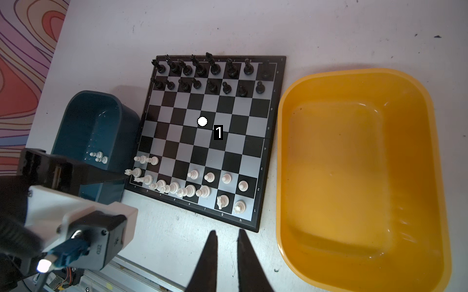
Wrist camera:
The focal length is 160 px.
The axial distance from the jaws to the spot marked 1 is 239 mm.
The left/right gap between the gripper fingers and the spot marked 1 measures 39 mm left.
